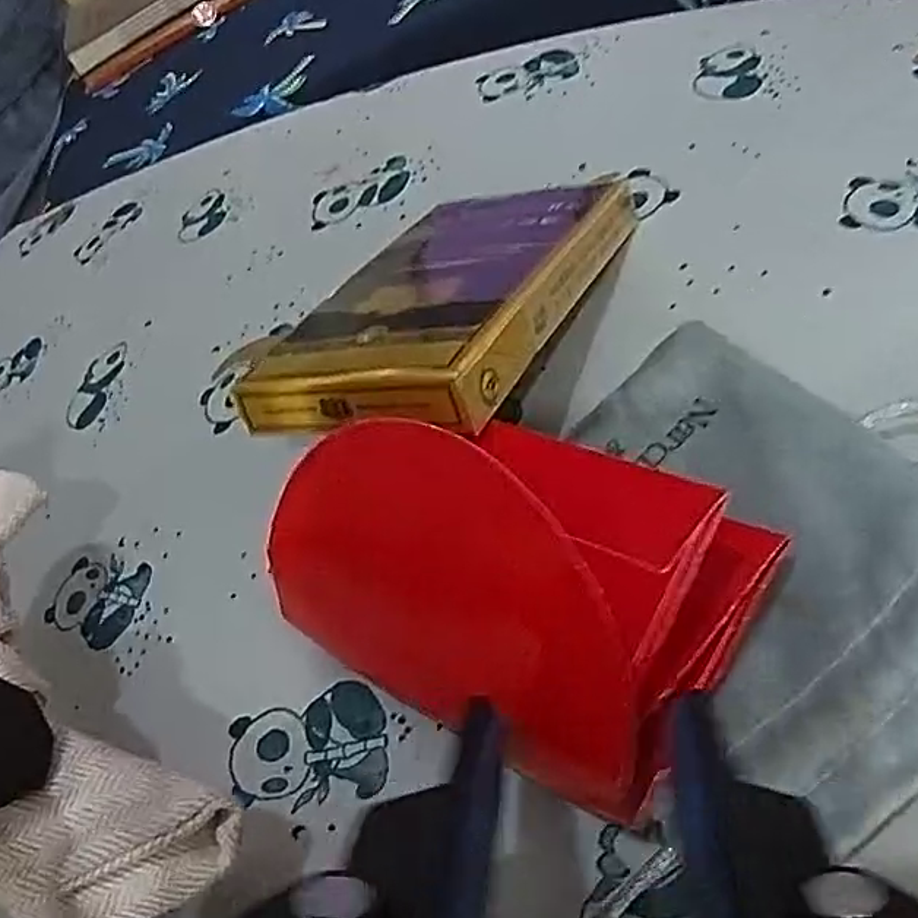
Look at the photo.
Operator: If the grey pouch drifted to the left in the image, would it gain clearance from the red folded card at pixel (x=497, y=575)?
Robot: No
Operator: If motion from the red folded card at pixel (x=497, y=575)'s position to the grey pouch's position continued one more equal step, would it end up to the left or right of the grey pouch?
Robot: Right
